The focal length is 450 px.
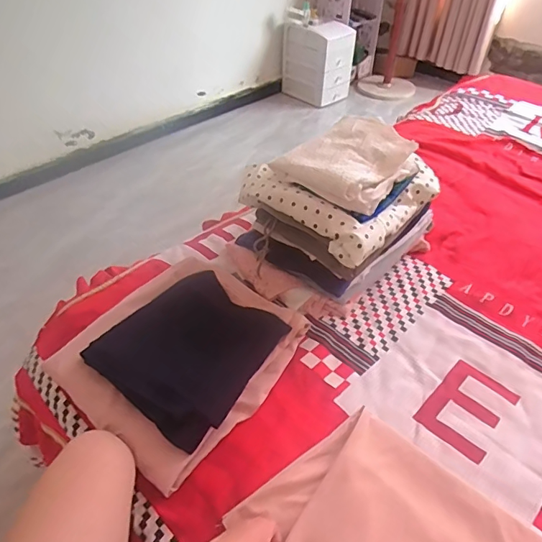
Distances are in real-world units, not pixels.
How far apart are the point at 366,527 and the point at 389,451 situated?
0.111m

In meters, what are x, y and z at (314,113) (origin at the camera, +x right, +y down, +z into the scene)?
(0.247, -0.893, 2.549)

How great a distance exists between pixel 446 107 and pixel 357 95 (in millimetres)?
1300

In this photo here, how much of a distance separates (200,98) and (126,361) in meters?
2.061

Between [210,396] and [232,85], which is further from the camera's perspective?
[232,85]

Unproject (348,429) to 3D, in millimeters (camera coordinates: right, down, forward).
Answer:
(115, 234, 661)

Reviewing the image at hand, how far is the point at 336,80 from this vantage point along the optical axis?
2598 mm

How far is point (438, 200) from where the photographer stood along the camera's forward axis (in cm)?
112.5

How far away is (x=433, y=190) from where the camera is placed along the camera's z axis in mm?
881

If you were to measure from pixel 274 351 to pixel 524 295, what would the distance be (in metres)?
0.540

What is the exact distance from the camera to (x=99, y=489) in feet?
1.727

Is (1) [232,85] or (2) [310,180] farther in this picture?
(1) [232,85]

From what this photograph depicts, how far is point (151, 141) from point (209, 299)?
1980 mm

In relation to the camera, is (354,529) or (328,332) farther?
(328,332)

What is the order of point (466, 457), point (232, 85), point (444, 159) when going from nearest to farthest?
point (466, 457)
point (444, 159)
point (232, 85)

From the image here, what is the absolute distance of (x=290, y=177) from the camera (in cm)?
82.1

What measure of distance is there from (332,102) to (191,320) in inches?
87.90

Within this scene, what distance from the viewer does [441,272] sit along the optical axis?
941 millimetres

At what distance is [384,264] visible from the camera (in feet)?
3.009

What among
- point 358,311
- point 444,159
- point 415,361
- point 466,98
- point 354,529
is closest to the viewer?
point 354,529

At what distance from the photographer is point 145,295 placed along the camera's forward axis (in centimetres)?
78.2

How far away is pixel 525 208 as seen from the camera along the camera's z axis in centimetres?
110.7

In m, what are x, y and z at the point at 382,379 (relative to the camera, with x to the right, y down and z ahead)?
(0.185, 0.181, 0.747)
